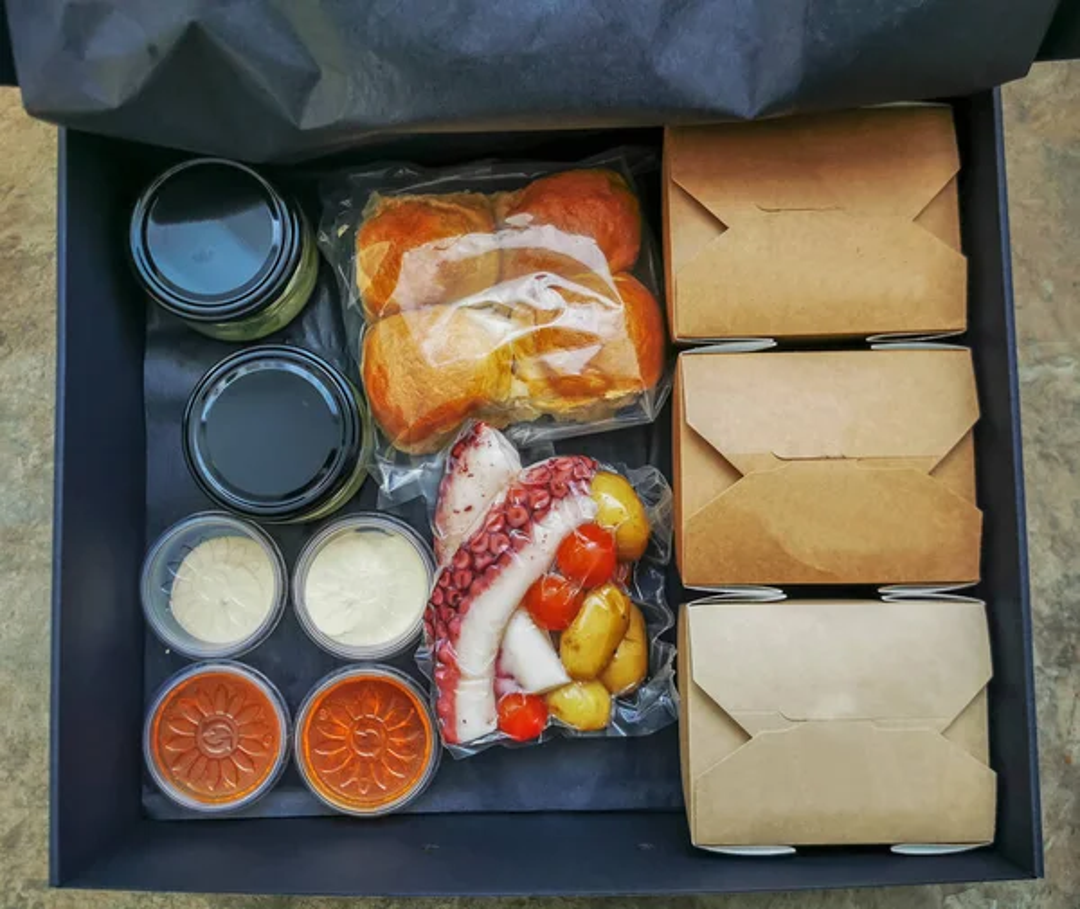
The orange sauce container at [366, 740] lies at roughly 27 in from the camera.
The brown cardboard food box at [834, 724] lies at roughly 25 in from the camera.
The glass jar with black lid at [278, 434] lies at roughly 27 in from the camera.
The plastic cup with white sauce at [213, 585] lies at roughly 28 in from the camera.
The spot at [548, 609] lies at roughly 26 in from the camera.
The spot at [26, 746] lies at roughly 30 in from the camera.
